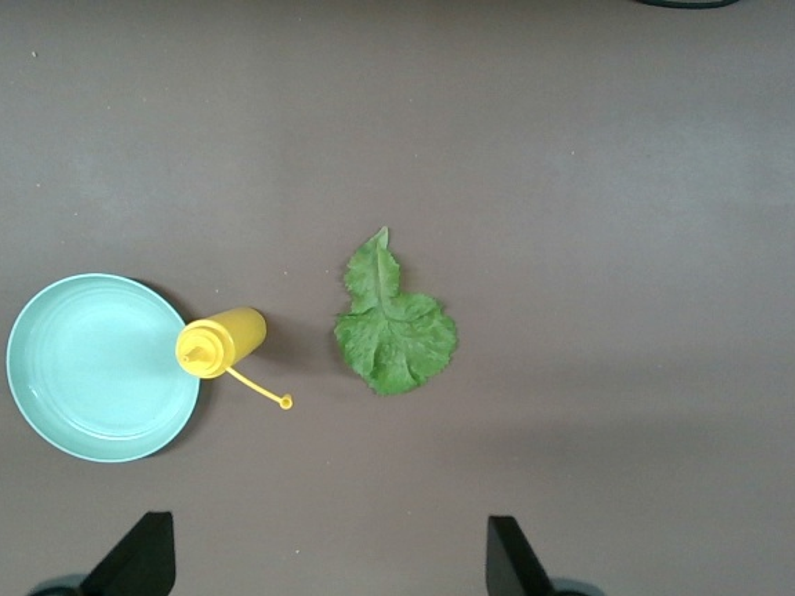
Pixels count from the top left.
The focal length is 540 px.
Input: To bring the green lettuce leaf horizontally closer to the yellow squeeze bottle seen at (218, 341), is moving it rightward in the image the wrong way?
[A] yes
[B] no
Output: A
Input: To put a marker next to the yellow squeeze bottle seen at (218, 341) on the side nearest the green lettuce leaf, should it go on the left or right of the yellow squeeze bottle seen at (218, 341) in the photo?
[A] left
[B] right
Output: B
